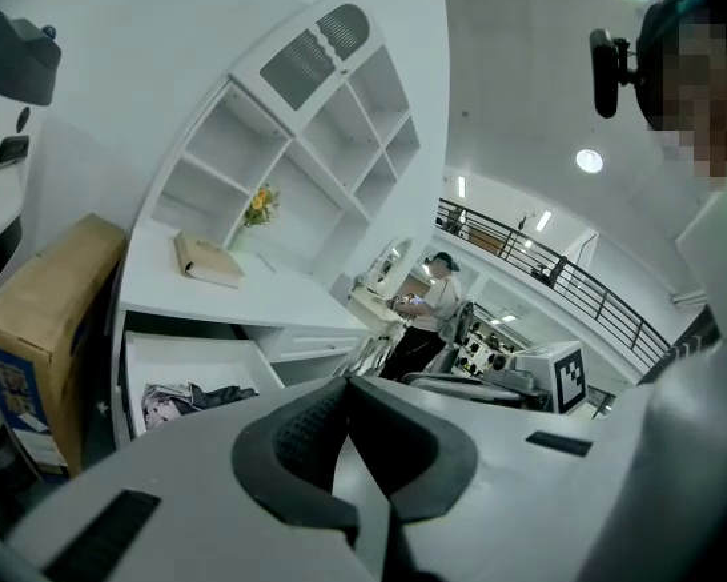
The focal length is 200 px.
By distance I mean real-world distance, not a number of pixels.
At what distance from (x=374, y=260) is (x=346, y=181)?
1.135m

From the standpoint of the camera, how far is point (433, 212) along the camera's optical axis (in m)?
2.562

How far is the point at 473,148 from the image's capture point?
14.163 ft

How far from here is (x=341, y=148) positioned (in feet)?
3.346

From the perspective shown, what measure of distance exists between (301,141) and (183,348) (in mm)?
777

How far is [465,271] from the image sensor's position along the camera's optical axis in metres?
4.536

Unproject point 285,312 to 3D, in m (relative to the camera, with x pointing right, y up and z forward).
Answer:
(-0.249, -0.071, 0.615)

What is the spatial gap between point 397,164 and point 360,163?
0.382 metres

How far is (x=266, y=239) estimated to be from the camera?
3.312 feet

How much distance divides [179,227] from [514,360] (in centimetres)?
109.6

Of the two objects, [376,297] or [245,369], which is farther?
[376,297]

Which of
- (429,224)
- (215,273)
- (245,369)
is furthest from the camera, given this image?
(429,224)

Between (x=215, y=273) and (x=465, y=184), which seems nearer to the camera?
(x=215, y=273)

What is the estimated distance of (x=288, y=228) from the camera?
1084 mm

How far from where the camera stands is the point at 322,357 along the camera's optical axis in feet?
3.932

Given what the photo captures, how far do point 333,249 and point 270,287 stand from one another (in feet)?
2.201

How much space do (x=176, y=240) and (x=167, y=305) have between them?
0.342m

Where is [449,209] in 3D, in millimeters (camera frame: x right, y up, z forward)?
(2332, 2152, 4975)

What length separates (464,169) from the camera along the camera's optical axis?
16.261 feet

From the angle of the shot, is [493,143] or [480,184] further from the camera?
[480,184]

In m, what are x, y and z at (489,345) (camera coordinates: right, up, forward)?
(2.797, -1.225, 4.069)

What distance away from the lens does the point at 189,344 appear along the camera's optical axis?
384mm

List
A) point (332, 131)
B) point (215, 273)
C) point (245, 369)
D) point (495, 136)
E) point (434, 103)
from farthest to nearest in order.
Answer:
1. point (495, 136)
2. point (434, 103)
3. point (332, 131)
4. point (245, 369)
5. point (215, 273)
